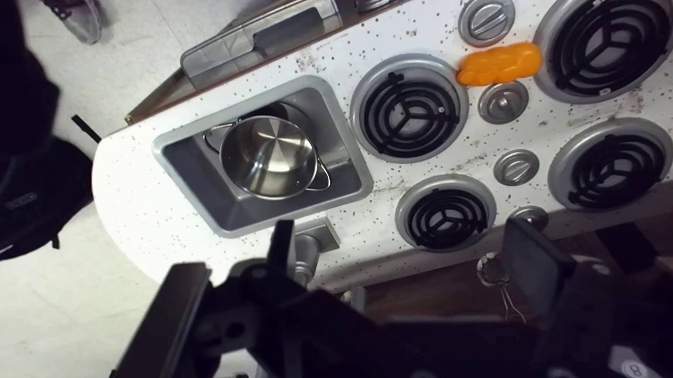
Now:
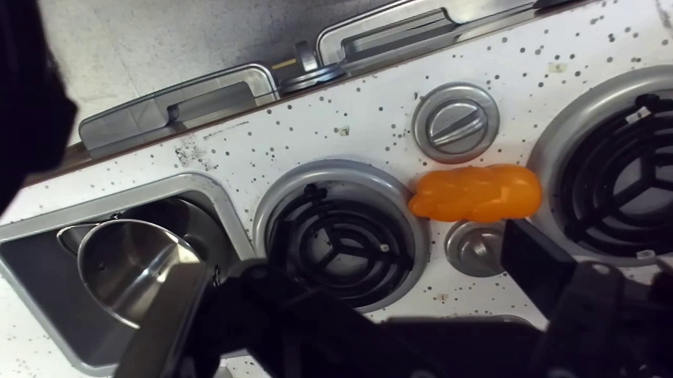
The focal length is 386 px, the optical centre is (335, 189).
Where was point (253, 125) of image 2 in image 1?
[351, 36]
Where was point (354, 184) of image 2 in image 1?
[420, 68]
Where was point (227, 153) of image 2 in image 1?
[332, 58]
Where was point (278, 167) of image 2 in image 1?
[367, 64]
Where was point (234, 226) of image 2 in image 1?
[336, 110]
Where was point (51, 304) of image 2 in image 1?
[199, 188]
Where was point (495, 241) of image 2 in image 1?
[512, 96]
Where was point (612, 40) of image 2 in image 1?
out of view
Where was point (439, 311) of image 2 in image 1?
[473, 153]
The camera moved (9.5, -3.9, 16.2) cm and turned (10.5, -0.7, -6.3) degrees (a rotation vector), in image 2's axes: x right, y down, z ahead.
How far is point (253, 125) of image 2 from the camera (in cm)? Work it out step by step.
In image 1: (351, 36)
Lens distortion: small
Without the rotation = (351, 36) rotated by (-10.5, 0.7, 6.3) degrees = (367, 116)
Disparity in x = 367 - 253 = 114 px
Pixels from centre = 367 - 335 = 32 px
Depth = (focal length * move right - pixels from centre * move ahead) / disparity = (386 * 9.5 - 32 * 16.2) / 114 = (3667 - 518.4) / 114 = 3148.6 / 114 = 27.6 cm
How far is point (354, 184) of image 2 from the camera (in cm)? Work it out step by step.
In image 1: (420, 68)
Lens distortion: small
Without the rotation = (420, 68) rotated by (-10.5, 0.7, 6.3) degrees = (430, 152)
Disparity in x = 430 - 354 = 76 px
Pixels from centre = 430 - 335 = 95 px
Depth = (focal length * move right - pixels from centre * move ahead) / disparity = (386 * 9.5 - 95 * 16.2) / 76 = (3667 - 1539) / 76 = 2128 / 76 = 28.0 cm
